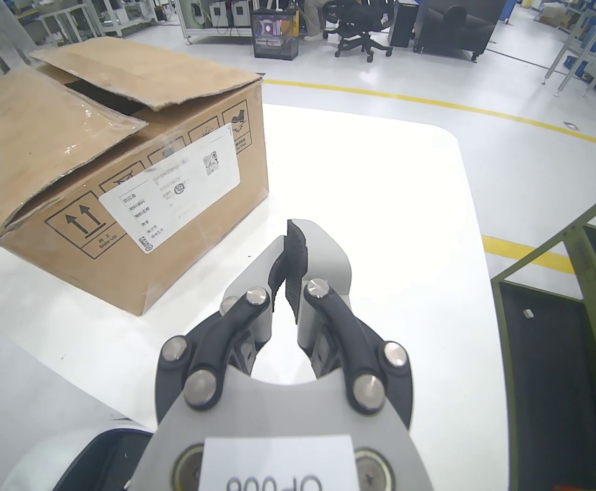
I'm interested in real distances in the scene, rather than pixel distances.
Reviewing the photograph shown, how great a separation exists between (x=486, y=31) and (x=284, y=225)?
11.983 feet

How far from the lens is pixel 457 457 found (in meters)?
0.17

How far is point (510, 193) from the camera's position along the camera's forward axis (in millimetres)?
1202

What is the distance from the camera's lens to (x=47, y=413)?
68.0cm

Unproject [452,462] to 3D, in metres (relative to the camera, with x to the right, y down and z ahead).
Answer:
(0.144, 0.190, 0.171)

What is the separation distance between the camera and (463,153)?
1410 millimetres

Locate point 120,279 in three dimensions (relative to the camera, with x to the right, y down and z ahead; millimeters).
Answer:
(-154, 36, 205)

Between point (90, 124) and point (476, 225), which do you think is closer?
point (90, 124)

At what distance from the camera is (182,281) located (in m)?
0.27

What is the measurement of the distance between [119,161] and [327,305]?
17.4 centimetres

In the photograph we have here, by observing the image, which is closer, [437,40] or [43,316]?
[43,316]

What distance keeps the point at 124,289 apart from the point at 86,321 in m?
0.09

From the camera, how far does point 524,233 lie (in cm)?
104.7

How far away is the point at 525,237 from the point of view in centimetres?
103.3

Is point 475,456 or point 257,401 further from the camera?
point 475,456

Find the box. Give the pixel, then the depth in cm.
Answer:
[116, 152], 16.0 cm

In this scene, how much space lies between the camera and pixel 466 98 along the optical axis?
184.9 centimetres

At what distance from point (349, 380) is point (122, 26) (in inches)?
216.77
